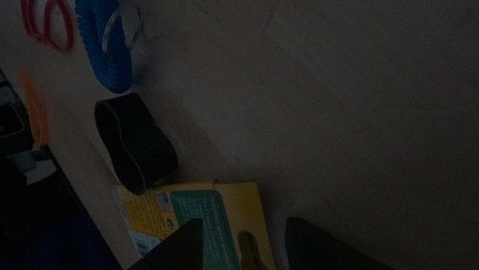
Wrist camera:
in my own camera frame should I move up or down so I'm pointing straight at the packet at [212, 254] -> down
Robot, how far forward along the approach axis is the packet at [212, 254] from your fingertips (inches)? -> 0.6 inches
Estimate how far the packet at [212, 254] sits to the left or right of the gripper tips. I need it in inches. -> left 0.4 inches
